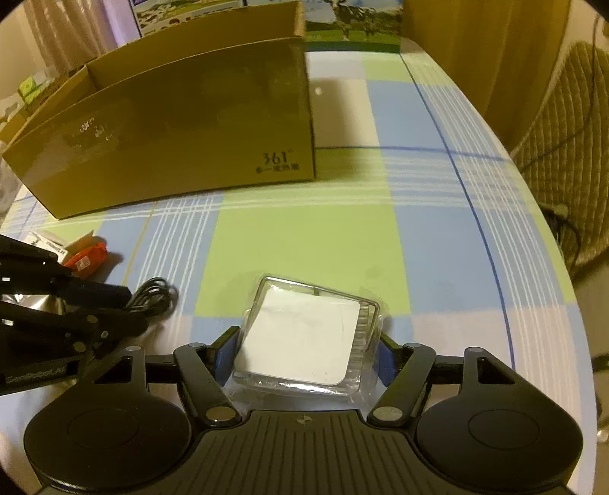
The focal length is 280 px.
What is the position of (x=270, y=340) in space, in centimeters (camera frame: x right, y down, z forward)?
(-1.5, 3.5, 12.4)

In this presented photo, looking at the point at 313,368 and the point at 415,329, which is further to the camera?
the point at 415,329

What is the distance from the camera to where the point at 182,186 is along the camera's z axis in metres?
0.239

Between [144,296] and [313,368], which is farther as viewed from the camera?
[144,296]

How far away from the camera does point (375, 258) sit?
0.654 feet

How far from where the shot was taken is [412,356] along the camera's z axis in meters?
0.089

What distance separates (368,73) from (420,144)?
192 millimetres

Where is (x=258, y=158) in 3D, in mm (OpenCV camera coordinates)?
(-37, -85, 219)

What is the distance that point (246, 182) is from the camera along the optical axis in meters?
0.241

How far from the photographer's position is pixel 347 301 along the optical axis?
0.133 metres

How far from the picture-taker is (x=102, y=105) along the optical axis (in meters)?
0.149

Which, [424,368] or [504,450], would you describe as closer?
[504,450]

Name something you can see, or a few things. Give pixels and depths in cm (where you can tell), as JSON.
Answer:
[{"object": "clear plastic case", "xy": [304, 334]}, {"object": "wicker chair", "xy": [570, 152]}, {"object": "open cardboard box", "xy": [172, 133], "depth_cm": 18.6}]

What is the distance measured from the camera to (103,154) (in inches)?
7.55

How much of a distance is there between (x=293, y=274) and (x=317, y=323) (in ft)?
0.244

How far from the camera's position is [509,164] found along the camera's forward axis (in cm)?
24.7

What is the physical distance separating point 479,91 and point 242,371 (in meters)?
0.849

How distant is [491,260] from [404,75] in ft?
1.090
